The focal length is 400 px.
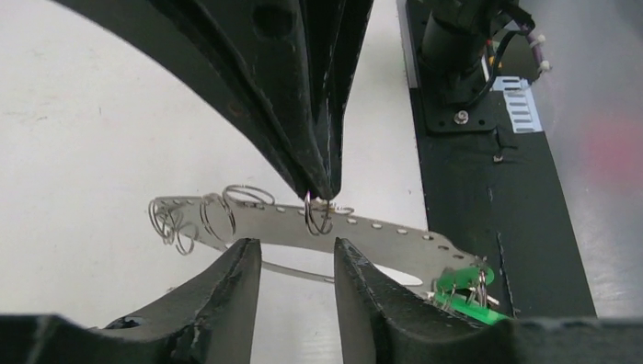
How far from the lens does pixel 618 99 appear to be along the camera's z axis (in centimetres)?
42.7

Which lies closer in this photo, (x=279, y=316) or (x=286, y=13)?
(x=286, y=13)

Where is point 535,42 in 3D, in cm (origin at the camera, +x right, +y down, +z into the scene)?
(23.7, -15.4, 45.9)

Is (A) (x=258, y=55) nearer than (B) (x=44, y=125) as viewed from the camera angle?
Yes

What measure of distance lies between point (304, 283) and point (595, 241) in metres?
0.262

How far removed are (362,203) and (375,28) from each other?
0.225m

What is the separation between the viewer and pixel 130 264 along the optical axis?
0.373 m

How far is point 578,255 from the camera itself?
1.179ft

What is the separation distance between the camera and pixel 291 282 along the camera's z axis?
36.0 centimetres

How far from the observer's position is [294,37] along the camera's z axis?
8.6 cm

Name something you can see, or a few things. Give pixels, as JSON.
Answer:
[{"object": "strip", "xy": [384, 235]}]

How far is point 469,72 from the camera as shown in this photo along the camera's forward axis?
43.1cm

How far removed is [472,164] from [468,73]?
0.335 ft

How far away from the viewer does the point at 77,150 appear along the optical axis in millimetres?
416

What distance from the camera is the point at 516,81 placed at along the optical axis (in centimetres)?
44.5

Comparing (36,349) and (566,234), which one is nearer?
(36,349)

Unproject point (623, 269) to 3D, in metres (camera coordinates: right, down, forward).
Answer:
(0.260, 0.076, 0.352)

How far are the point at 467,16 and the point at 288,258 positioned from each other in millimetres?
261
